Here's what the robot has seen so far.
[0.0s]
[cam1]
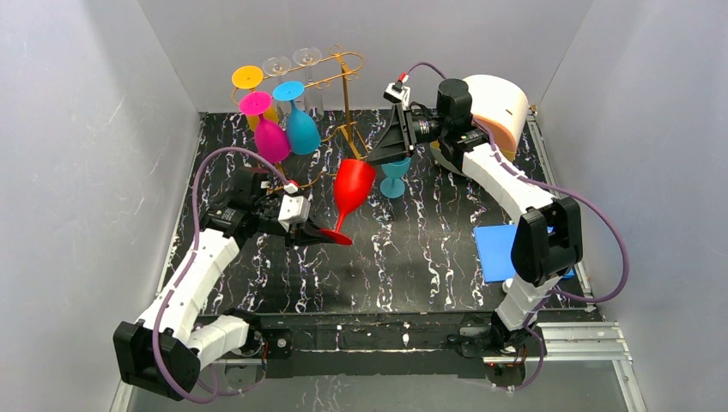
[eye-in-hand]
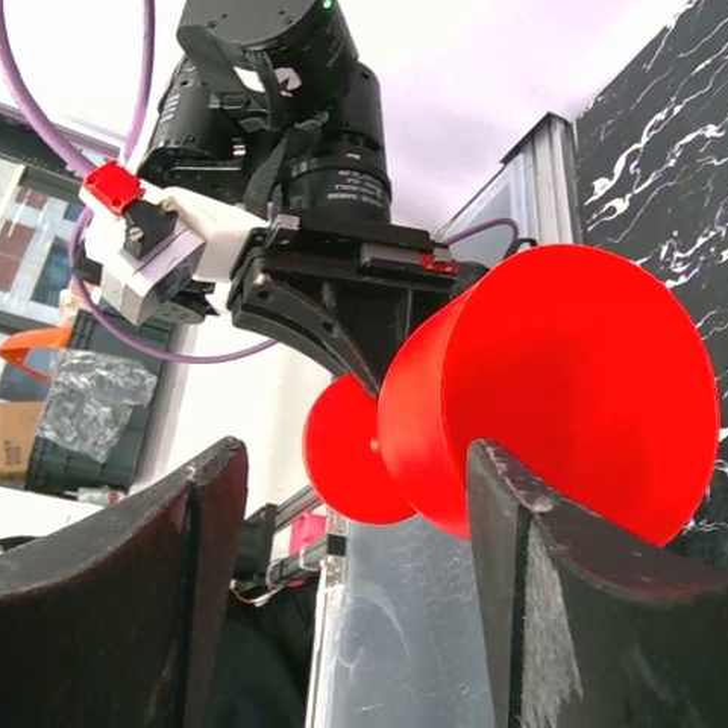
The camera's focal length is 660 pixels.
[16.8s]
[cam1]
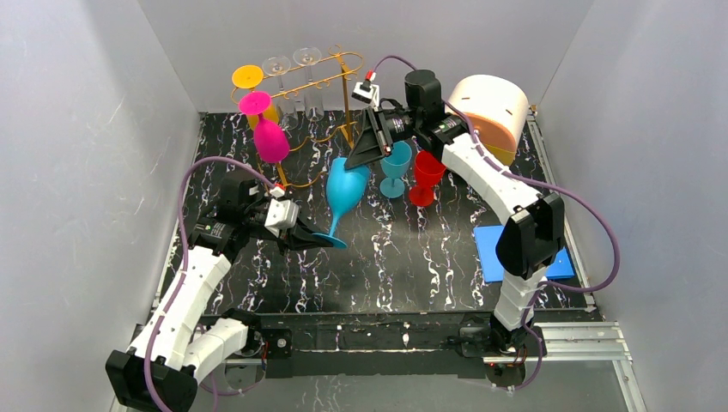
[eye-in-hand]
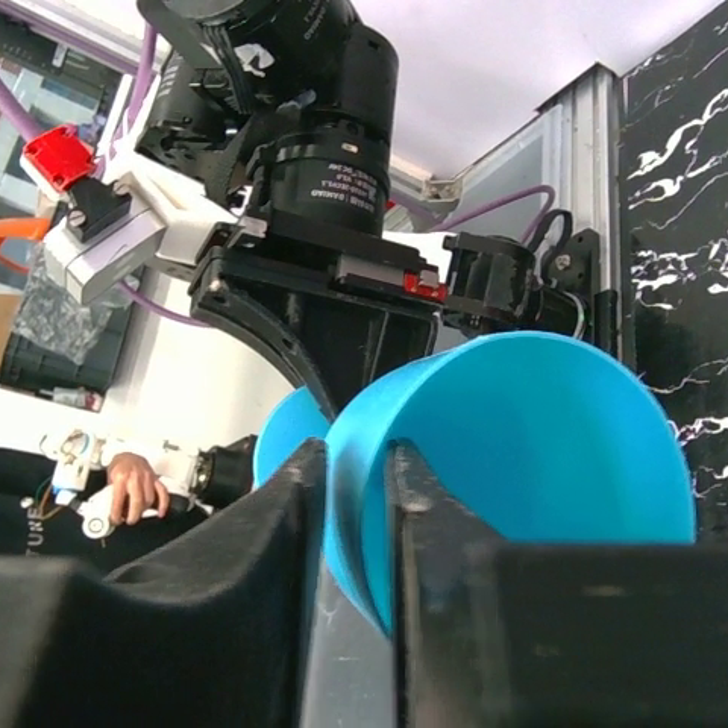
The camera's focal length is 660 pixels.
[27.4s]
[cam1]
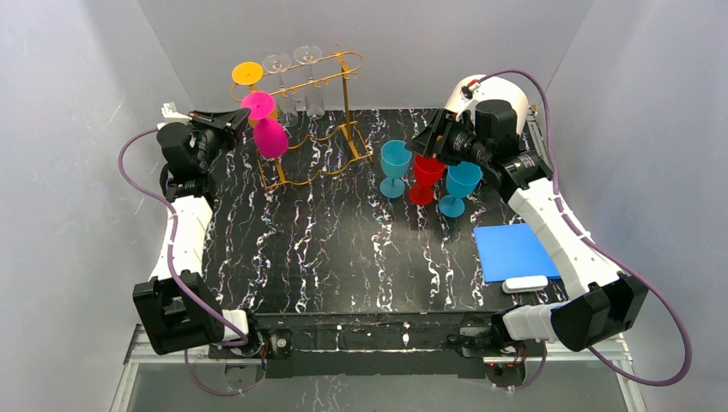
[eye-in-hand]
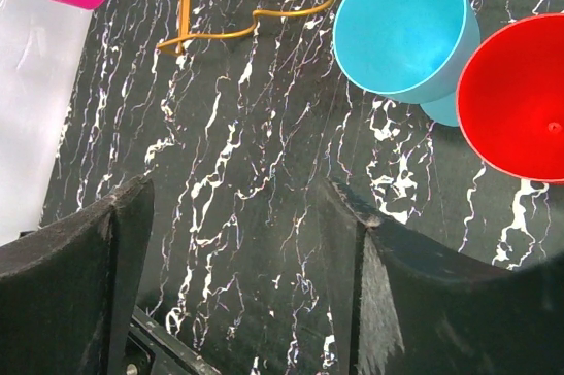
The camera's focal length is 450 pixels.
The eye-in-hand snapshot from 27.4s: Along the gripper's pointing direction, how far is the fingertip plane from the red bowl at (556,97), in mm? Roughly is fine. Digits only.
117

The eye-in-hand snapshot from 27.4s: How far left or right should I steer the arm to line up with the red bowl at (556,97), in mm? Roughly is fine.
right: 204

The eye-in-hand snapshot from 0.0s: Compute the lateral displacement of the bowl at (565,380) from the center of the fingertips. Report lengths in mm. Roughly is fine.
right: 56

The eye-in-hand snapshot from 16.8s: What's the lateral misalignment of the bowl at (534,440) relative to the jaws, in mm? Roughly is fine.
right: 50

